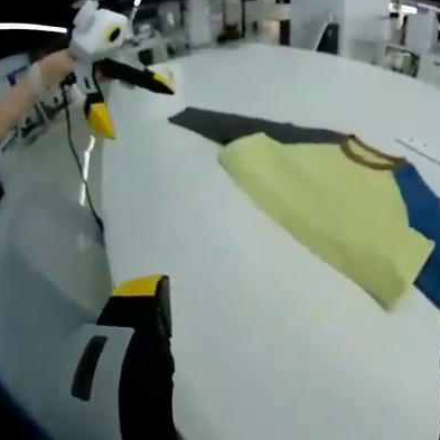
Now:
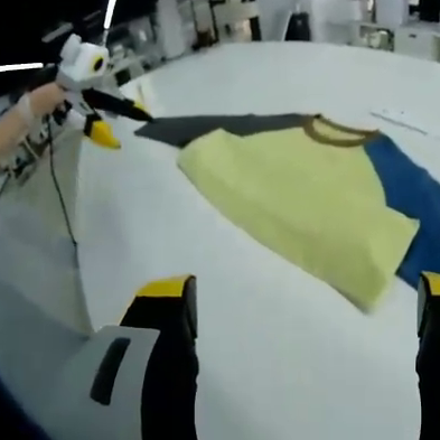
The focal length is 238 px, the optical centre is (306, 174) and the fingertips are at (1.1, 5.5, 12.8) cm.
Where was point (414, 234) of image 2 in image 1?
[430, 253]
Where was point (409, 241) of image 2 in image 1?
[425, 258]
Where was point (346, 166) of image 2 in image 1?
[375, 186]
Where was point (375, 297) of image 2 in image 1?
[397, 299]
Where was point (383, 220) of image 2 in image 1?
[405, 237]
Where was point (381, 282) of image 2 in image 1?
[401, 288]
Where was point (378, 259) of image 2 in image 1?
[400, 268]
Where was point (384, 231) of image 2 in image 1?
[405, 247]
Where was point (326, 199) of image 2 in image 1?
[358, 214]
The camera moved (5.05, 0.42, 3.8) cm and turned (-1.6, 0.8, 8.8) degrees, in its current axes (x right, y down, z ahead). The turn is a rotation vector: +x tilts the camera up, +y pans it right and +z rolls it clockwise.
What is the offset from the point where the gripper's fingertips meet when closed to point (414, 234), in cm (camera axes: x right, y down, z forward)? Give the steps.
Match in image 1: (430, 253)
Lens distortion: too large to triangulate
Depth ≈ 21.6 cm
Right of the camera ≈ 10.9 cm
Down from the camera ≈ 6.0 cm
Offset = (right, down, depth) - fingertips = (10.9, 6.0, 21.6) - (1.1, 5.5, 12.8) = (9.8, 0.5, 8.8) cm
Between the fingers? no
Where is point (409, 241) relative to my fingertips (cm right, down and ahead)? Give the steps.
Match in image 1: (425, 258)
Lens distortion: too large to triangulate
Depth ≈ 21.1 cm
Right of the camera ≈ 10.1 cm
Down from the camera ≈ 6.5 cm
Offset = (right, down, depth) - fingertips = (10.1, 6.5, 21.1) - (1.1, 5.5, 12.8) = (9.0, 1.0, 8.3) cm
Between the fingers? no
